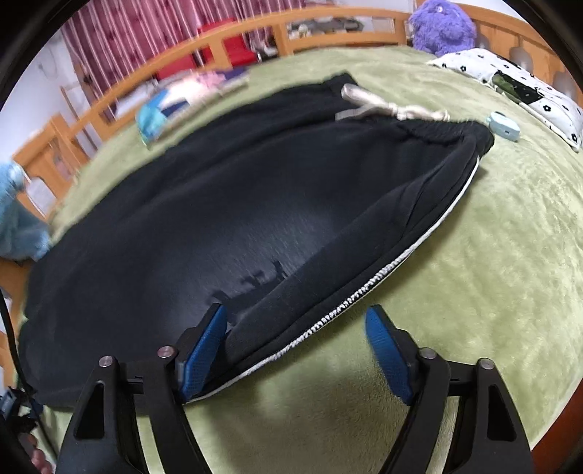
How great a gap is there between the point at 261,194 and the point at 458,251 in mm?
164

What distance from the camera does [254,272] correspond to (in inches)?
6.18

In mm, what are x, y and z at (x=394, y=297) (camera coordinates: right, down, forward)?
(63, 31, 132)

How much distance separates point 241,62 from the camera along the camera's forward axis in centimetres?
120.0

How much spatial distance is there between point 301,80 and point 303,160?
1.484ft

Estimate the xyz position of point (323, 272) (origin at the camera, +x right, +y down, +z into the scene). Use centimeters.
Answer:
(1.3, 1.2, 10.7)

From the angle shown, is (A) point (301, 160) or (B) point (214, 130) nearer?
(A) point (301, 160)

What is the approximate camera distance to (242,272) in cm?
15.8

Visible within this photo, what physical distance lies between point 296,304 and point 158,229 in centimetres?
15.7

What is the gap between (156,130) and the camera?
41.0 cm

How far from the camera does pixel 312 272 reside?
0.108m

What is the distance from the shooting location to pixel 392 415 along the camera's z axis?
0.091m

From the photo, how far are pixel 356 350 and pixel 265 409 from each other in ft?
0.215

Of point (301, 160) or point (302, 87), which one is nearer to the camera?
point (301, 160)

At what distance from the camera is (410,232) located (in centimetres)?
11.0

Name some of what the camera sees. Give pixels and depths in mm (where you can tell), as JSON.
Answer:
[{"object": "white-piped hem", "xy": [364, 289], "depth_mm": 104}, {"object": "green bed", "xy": [491, 255]}]

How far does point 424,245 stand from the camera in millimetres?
147
